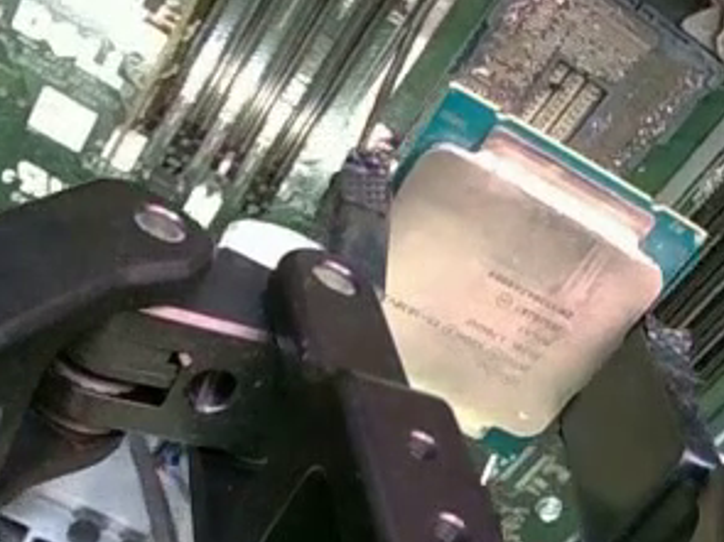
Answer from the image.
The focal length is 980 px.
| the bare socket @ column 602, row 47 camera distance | 22 cm. |
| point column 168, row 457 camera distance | 27 cm. |
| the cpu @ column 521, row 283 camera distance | 14 cm. |
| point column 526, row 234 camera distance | 14 cm. |
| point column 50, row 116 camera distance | 24 cm. |
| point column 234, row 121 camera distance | 23 cm. |
